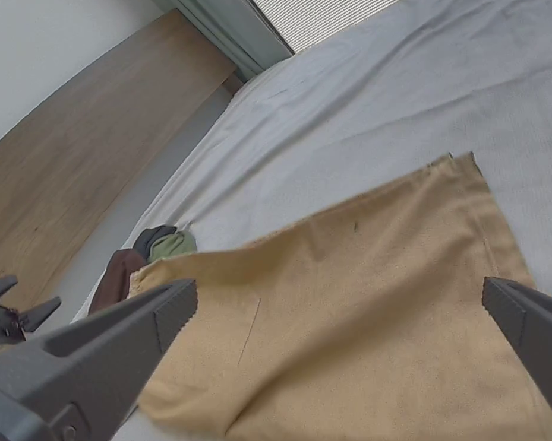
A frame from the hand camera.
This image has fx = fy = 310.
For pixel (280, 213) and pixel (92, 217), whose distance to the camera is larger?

pixel (92, 217)

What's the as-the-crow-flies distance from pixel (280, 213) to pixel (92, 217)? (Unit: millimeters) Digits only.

747

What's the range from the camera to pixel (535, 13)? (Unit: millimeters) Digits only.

260

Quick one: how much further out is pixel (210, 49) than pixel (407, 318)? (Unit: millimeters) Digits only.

992

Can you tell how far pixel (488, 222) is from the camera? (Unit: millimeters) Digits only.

205

